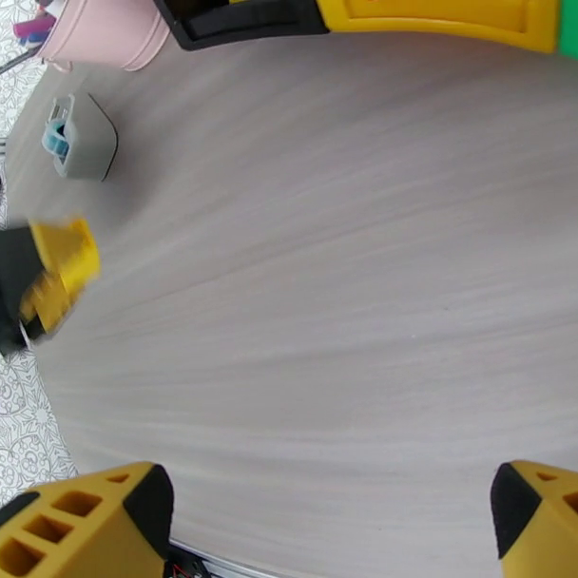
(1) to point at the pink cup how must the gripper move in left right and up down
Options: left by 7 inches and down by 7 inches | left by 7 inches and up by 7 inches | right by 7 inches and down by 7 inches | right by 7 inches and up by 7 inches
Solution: left by 7 inches and up by 7 inches
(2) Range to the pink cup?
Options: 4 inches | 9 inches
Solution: 9 inches
